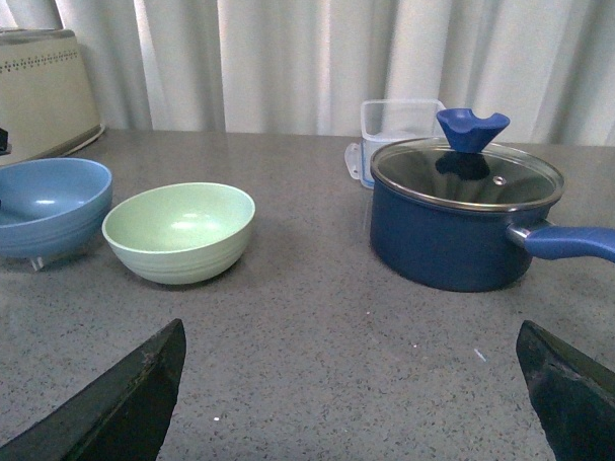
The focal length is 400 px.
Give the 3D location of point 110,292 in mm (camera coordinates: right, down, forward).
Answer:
(-178, 56, 363)

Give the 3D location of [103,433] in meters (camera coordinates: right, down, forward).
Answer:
(-0.034, 0.034, 0.066)

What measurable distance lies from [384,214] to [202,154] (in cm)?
42.4

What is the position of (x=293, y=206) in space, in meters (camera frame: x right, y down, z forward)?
(-0.018, -0.031, 0.516)

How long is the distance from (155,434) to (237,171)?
22.13 inches

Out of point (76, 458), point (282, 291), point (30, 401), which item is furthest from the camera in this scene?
point (282, 291)

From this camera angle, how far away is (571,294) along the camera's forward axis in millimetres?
359

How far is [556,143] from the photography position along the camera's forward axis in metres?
0.767

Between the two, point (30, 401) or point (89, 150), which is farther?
point (89, 150)

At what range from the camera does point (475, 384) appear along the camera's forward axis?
273 millimetres

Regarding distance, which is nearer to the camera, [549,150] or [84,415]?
[84,415]

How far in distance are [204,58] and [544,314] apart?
2.322ft

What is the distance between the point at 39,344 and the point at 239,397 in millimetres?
169

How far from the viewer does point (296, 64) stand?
741 mm

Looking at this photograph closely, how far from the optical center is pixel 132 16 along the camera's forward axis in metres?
0.729

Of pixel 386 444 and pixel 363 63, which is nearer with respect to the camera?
pixel 386 444

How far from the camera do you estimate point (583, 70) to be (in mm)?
707

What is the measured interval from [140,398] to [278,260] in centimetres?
33.1

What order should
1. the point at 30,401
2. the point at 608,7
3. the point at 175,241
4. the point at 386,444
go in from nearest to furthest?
1. the point at 386,444
2. the point at 30,401
3. the point at 175,241
4. the point at 608,7

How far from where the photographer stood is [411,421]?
248mm

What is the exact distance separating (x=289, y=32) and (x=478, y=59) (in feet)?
1.097

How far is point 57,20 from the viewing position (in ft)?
2.441

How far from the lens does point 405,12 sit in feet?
2.144
